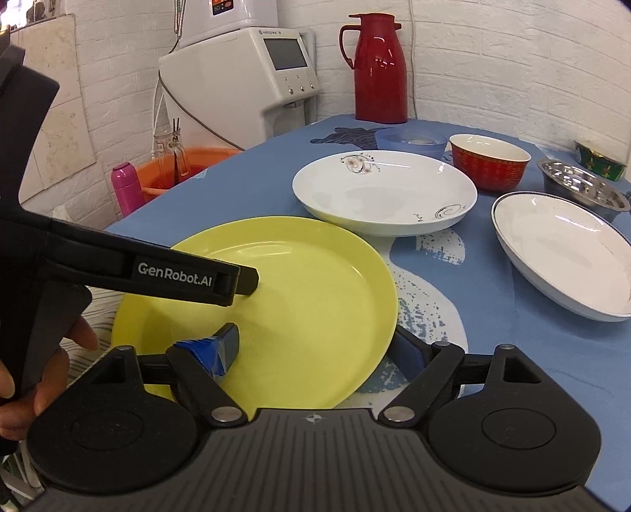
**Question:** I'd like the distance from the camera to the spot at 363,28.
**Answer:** 554 mm

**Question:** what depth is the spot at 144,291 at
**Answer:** 95 mm

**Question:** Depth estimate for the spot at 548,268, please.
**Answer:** 187 mm

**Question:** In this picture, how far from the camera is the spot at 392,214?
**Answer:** 273 mm

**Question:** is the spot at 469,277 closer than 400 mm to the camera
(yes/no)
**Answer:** yes

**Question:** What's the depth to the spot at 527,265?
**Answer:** 157 mm

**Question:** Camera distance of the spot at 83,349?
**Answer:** 153 mm

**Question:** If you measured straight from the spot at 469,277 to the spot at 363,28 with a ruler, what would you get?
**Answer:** 675 mm

